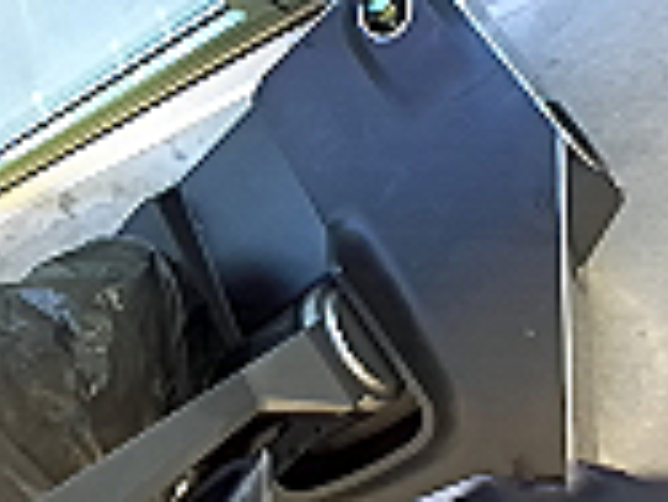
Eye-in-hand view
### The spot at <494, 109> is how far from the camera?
40.6 cm

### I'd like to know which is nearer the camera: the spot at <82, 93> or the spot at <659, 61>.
the spot at <659, 61>

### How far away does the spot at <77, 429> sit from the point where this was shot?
39.3 cm

